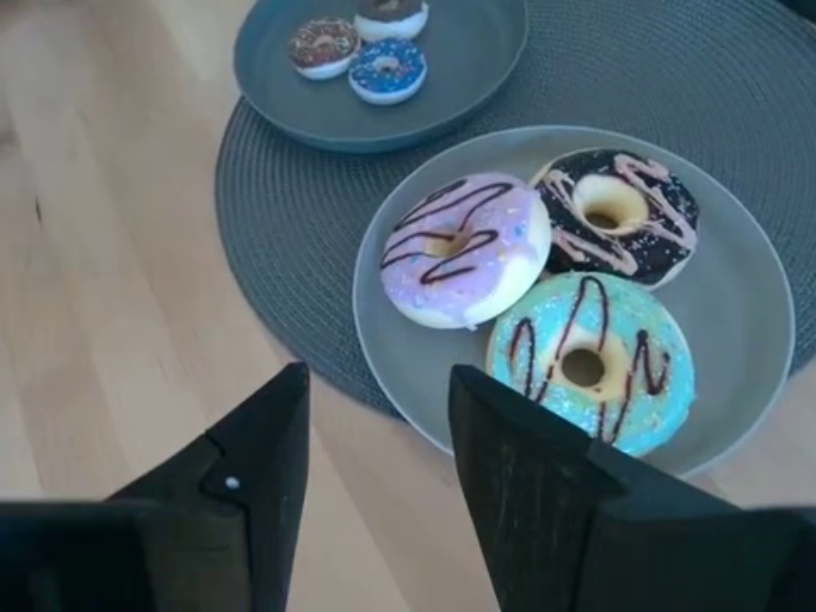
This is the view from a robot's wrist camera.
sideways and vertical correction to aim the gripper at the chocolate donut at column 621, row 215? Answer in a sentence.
The offset is 13.0 centimeters to the right and 0.3 centimeters up.

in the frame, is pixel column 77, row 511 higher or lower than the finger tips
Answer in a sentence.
Pixel column 77, row 511 is lower in the frame.

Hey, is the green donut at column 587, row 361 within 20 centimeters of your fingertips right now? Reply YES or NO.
YES.

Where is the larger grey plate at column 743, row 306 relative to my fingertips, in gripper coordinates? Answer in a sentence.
The fingertips will meet the larger grey plate at column 743, row 306 after a gripper-frame move of 17.8 centimeters to the right, 3.3 centimeters down and 14.2 centimeters forward.

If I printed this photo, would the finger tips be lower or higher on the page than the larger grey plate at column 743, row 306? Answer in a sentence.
The finger tips are lower in the photo.

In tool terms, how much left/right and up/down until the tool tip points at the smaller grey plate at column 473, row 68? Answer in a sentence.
The move is 8.0 centimeters to the right and 7.5 centimeters up.

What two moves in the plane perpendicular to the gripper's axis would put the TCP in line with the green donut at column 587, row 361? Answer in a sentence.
Aligning the claw with the green donut at column 587, row 361 in the tool frame takes 10.2 centimeters to the right and 5.3 centimeters down.

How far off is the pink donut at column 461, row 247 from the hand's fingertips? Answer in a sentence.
That's about 16.0 centimeters.

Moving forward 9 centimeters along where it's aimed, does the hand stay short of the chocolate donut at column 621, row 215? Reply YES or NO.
YES.

